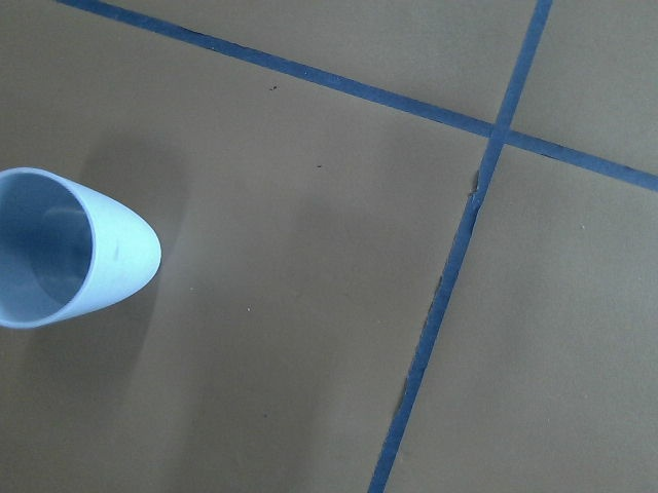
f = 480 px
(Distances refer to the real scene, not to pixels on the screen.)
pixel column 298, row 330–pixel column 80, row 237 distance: 15.9 centimetres
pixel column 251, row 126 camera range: 33.3 centimetres
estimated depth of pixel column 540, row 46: 32.3 centimetres
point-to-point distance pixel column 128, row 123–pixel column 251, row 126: 8.9 centimetres
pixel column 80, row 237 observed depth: 31.9 centimetres
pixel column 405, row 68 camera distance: 32.8 centimetres
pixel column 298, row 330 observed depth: 32.5 centimetres
